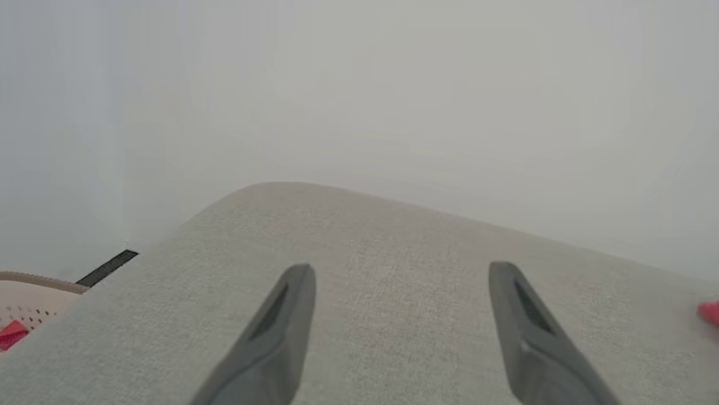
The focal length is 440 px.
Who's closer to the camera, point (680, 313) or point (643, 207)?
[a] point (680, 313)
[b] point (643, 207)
a
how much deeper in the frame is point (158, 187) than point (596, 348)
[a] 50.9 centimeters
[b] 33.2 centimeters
a
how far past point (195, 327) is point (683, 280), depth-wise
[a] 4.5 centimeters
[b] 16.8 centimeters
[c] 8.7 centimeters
c
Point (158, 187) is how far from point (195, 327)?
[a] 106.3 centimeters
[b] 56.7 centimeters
b
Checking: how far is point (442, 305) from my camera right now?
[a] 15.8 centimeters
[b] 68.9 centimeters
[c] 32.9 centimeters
c
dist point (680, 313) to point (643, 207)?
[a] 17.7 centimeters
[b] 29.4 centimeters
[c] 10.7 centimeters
b
